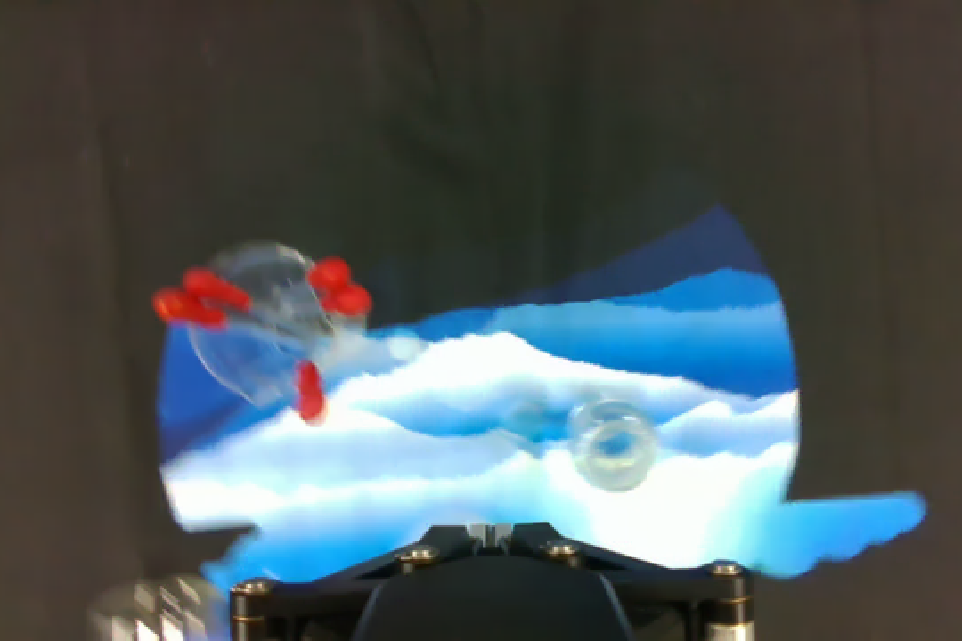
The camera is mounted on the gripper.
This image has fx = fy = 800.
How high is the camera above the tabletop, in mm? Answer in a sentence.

The camera is 460 mm above the tabletop.

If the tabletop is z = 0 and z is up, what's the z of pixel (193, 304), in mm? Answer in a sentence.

Relative to the tabletop, the height of pixel (193, 304) is 100 mm.

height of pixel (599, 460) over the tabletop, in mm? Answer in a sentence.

Relative to the tabletop, the height of pixel (599, 460) is 32 mm.

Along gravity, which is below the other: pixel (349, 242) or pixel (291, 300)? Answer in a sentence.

Of pixel (349, 242) and pixel (291, 300), pixel (349, 242) is lower.

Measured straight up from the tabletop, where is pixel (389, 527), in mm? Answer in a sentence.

Relative to the tabletop, the height of pixel (389, 527) is 0 mm.

